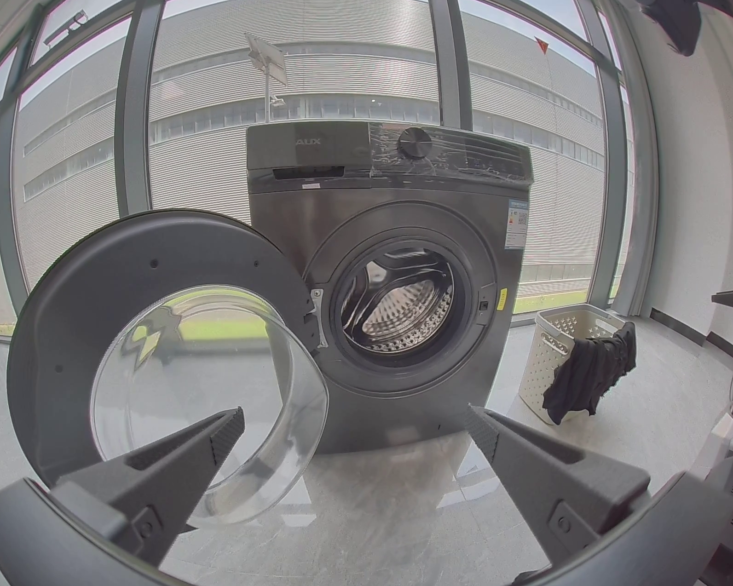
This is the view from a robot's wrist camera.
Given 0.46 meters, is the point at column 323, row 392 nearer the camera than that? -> yes
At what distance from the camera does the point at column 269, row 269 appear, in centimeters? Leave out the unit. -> 30.6
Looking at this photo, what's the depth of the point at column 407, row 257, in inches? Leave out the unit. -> 18.7
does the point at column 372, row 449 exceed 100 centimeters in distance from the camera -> no
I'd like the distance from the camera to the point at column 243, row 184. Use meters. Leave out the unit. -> 0.910
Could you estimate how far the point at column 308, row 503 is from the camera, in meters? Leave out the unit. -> 0.479
